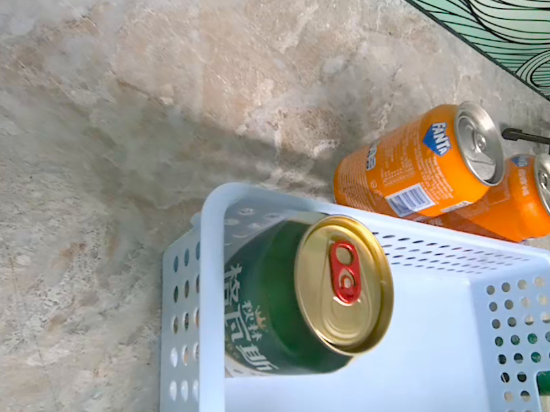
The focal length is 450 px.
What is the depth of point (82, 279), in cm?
23.2
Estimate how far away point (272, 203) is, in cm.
21.6
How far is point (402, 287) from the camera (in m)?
0.382
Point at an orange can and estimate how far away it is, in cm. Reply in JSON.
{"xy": [434, 164], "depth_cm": 28.5}
